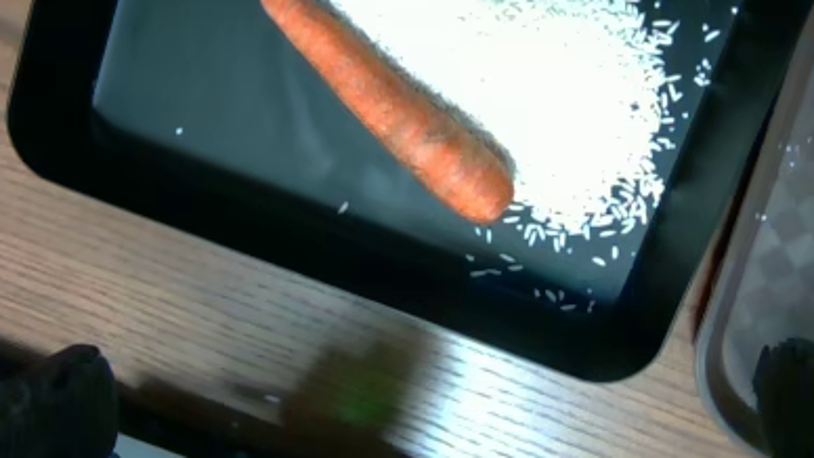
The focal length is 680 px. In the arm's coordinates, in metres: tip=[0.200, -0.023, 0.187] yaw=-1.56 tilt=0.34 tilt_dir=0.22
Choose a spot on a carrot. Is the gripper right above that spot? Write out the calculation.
Carrot: pixel (456, 167)
Going straight down, the gripper lands at: (460, 169)
Error right in the image ≈ -0.002 m
Error up in the image ≈ 0.002 m
Image right, in the arm's axes = (cos(yaw), sin(yaw)) = (cos(-1.56), sin(-1.56)) = (0.011, -1.000)
Image up, in the arm's axes = (-sin(yaw), cos(yaw)) = (1.000, 0.011)
Move = error right × image right + error up × image up = -0.002 × (0.011, -1.000) + 0.002 × (1.000, 0.011) = (0.002, 0.002) m
Target = tip + move = (0.200, -0.023) + (0.002, 0.002) = (0.202, -0.021) m
Distance to move = √(0.002² + 0.002²) = 0.003 m
Lined up (within 0.02 m)? 0.003 < 0.02, so yes
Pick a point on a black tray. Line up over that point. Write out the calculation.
Black tray: pixel (97, 108)
Going straight down, the gripper lands at: (460, 169)
Error right in the image ≈ -0.164 m
Error up in the image ≈ 0.020 m
Image right, in the arm's axes = (cos(yaw), sin(yaw)) = (cos(-1.56), sin(-1.56)) = (0.011, -1.000)
Image up, in the arm's axes = (-sin(yaw), cos(yaw)) = (1.000, 0.011)
Move = error right × image right + error up × image up = -0.164 × (0.011, -1.000) + 0.020 × (1.000, 0.011) = (0.018, 0.164) m
Target = tip + move = (0.200, -0.023) + (0.018, 0.164) = (0.218, 0.141) m
Distance to move = √(0.018² + 0.164²) = 0.165 m
Lined up already (within 0.02 m)? 0.165 ≥ 0.02, so no
